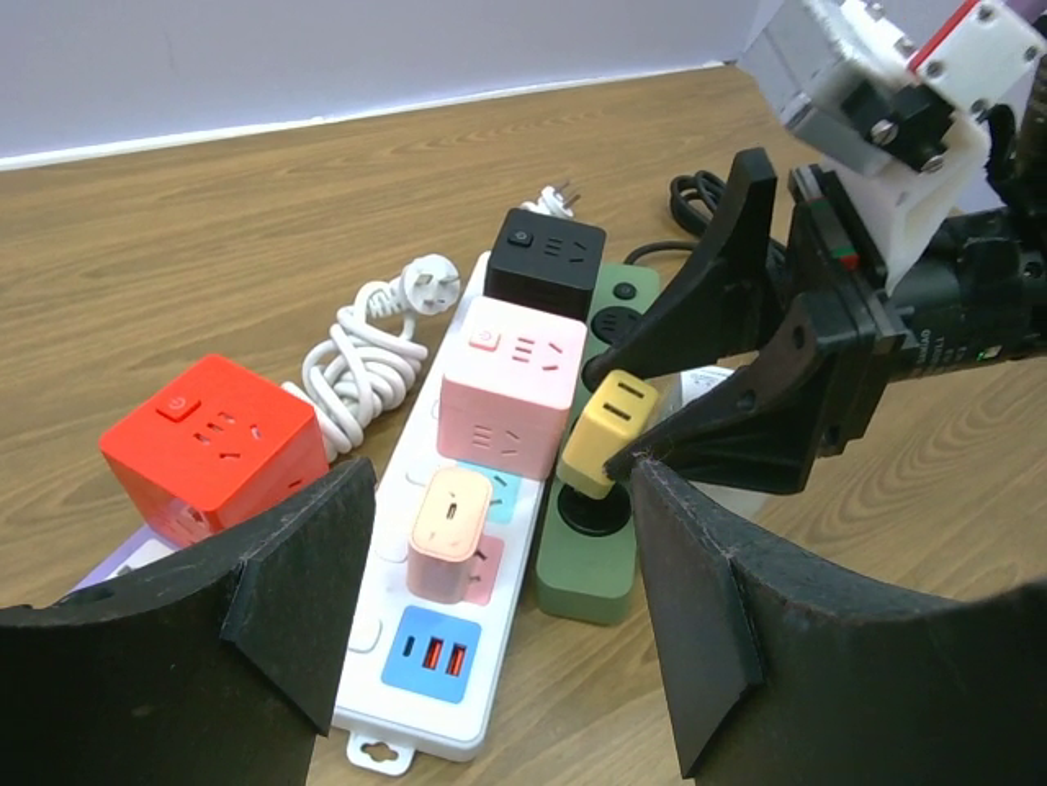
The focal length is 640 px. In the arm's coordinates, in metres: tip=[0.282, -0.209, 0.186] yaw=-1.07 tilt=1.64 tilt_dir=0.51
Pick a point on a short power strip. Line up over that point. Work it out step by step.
Short power strip: at (398, 708)
Going straight down, the gripper lands at: (465, 690)
Gap right in the picture ≈ -0.026 m
Gap up in the picture ≈ -0.008 m
Picture right, in the arm's axes = (cos(yaw), sin(yaw)) = (cos(-1.07), sin(-1.07)) = (0.480, -0.877)
Picture up, in the arm's axes = (-sin(yaw), cos(yaw)) = (0.877, 0.480)
Move = gap right * picture right + gap up * picture up = -0.026 * (0.480, -0.877) + (-0.008) * (0.877, 0.480) = (-0.019, 0.019) m
Target = tip + move = (0.282, -0.209) + (-0.019, 0.019) = (0.263, -0.190) m
Distance to move = sqrt((-0.019)^2 + 0.019^2) = 0.027 m
Already lined up (within 0.02 m)? 0.027 >= 0.02, so no
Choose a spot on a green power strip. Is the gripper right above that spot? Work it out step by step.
Green power strip: at (583, 565)
Going straight down, the gripper lands at: (465, 690)
Gap right in the picture ≈ 0.051 m
Gap up in the picture ≈ 0.059 m
Picture right, in the arm's axes = (cos(yaw), sin(yaw)) = (cos(-1.07), sin(-1.07)) = (0.480, -0.877)
Picture up, in the arm's axes = (-sin(yaw), cos(yaw)) = (0.877, 0.480)
Move = gap right * picture right + gap up * picture up = 0.051 * (0.480, -0.877) + 0.059 * (0.877, 0.480) = (0.076, -0.016) m
Target = tip + move = (0.282, -0.209) + (0.076, -0.016) = (0.358, -0.225) m
Distance to move = sqrt(0.076^2 + (-0.016)^2) = 0.078 m
Lined up (within 0.02 m)? 0.078 >= 0.02, so no
